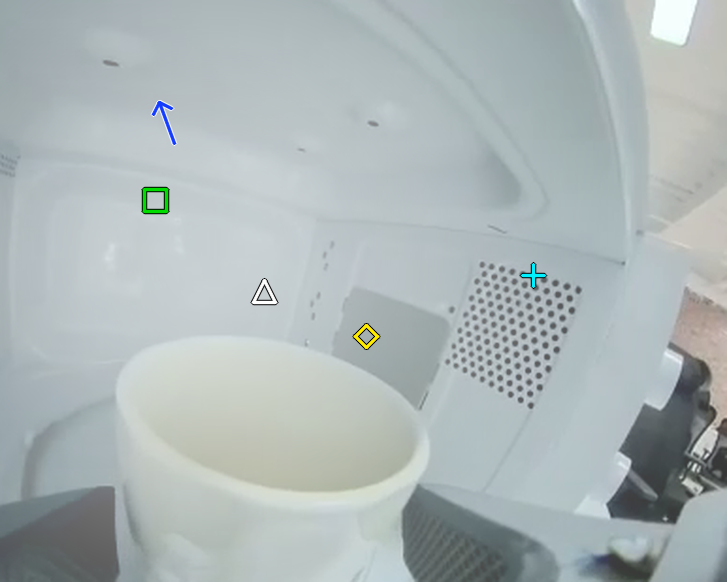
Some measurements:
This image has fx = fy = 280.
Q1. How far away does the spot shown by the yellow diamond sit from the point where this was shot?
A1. Approx. 230 mm

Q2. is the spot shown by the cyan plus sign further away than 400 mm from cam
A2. No

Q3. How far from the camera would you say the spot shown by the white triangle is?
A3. Approx. 280 mm

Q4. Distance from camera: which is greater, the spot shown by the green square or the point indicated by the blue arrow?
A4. The spot shown by the green square

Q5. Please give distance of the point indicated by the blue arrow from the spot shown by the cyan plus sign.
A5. Approx. 231 mm

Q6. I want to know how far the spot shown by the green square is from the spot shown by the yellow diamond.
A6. Approx. 213 mm

